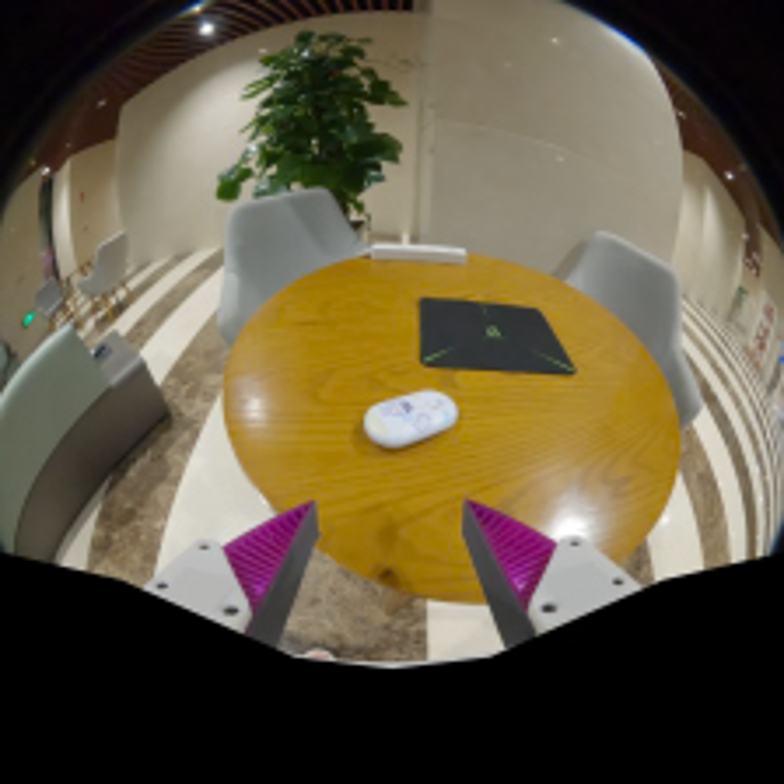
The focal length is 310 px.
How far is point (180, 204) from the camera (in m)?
2.888
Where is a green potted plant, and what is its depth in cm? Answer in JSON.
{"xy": [295, 141], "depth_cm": 110.9}
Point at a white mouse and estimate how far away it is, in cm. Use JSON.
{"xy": [397, 421], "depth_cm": 31.5}
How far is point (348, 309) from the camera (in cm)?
53.1
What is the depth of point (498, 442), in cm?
32.7
